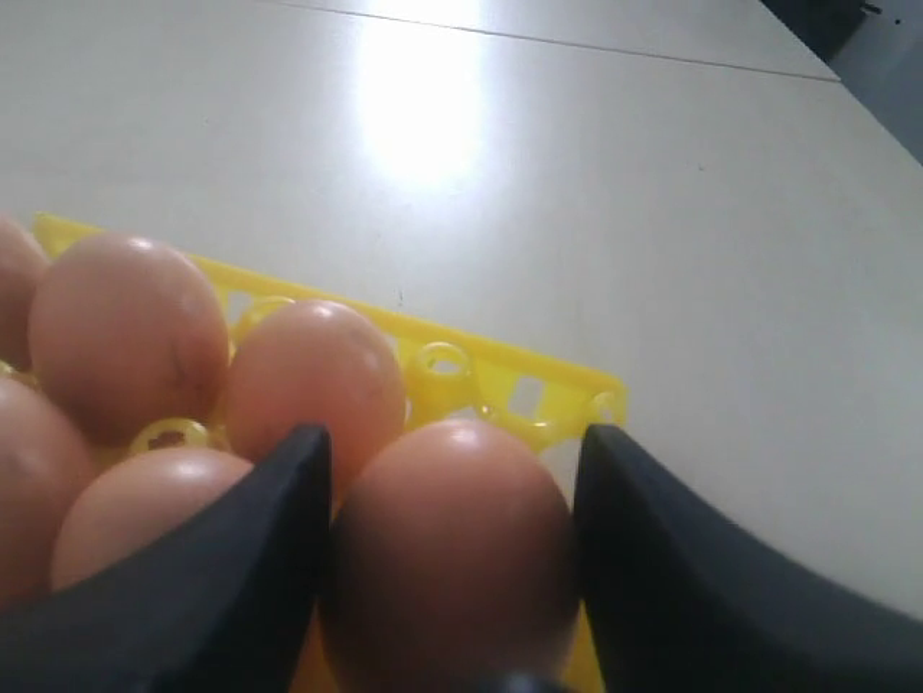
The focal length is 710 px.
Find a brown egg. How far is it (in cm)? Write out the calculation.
Position in the image: (453, 578)
Edges: (334, 561), (574, 549)
Apparent size = √((574 − 334)² + (561 − 549)²) = 240 px
Real size ≈ 3.8 cm
Distance = focal length × real size ÷ apparent size = 710 × 3.8 ÷ 240 = 11.2 cm
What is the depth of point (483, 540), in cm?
10.5
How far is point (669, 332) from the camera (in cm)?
28.9
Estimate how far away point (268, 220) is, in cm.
31.2
